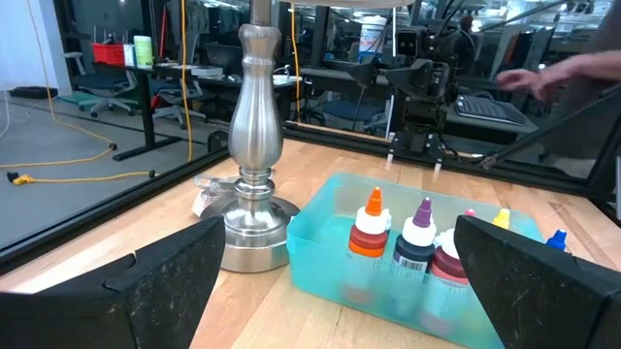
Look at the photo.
Input: State whether the bottles near [418, 237] appears left or right of the gripper.
Output: Right.
Input: From the tips of the fingers, how far forward along the approach axis is the bottles near [418, 237]? A rough figure will do. Write numbers in words.
Output: Six inches.
